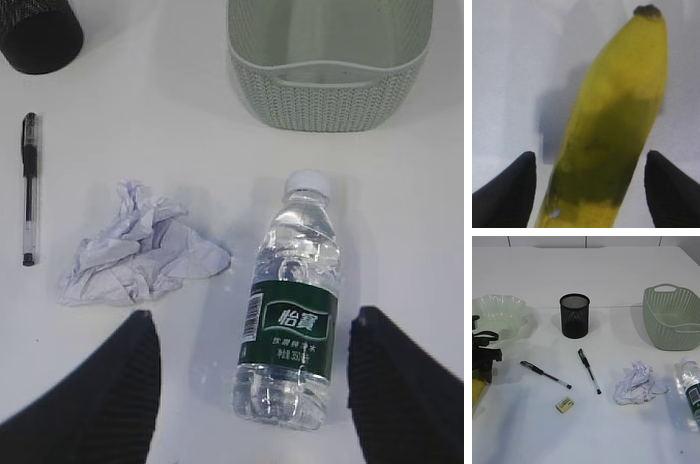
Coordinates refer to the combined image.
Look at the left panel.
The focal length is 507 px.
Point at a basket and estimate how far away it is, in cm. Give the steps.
Location: (327, 92)
Endpoints: (230, 59), (424, 59)
Span in pixels = 424 - 230 = 194 px
True span ≈ 13.6 cm
Distance = focal length · true span / span in pixels = 507 · 13.6 / 194 = 35.5 cm
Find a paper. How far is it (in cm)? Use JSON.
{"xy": [135, 263], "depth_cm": 37.2}
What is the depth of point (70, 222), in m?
0.426
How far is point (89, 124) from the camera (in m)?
0.469
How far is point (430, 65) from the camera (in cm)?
46.4
